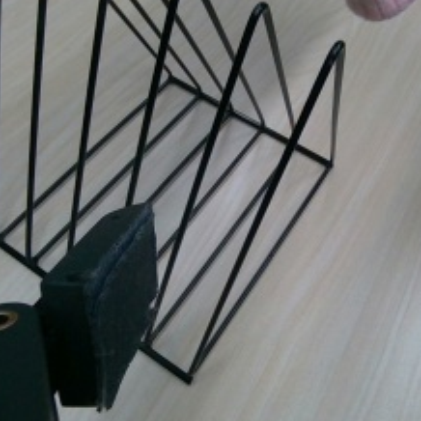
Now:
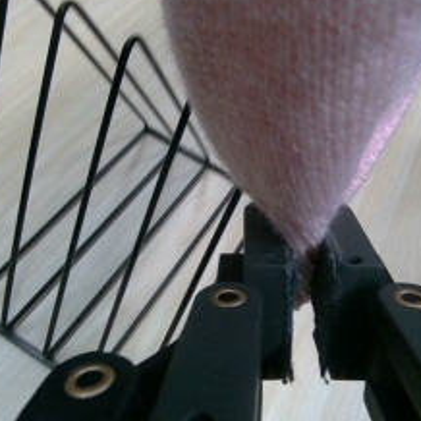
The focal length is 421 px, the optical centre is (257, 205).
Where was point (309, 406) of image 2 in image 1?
[330, 349]
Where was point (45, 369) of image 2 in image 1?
hidden
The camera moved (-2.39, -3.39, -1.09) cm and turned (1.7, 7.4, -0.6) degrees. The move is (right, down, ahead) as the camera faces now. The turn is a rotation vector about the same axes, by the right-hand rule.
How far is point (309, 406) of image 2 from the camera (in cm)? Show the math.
In image 1: (330, 349)
Lens distortion: small
Without the rotation = (330, 349) rotated by (-1.7, -7.4, 0.6) degrees = (274, 362)
Parallax in y = 362 - 406 = -44 px
Pixels from centre = 362 - 205 = 157 px
Depth = (focal length * move down - pixels from centre * move ahead) / parallax = (421 * (-3.39) - 157 * (-1.09)) / (-44) = (-1427.19 - (-171.13)) / (-44) = -1256.06 / (-44) = 28.5 cm
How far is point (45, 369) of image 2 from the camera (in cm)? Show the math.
In image 1: hidden, so can't triangulate
Estimated depth ≈ 25.5 cm
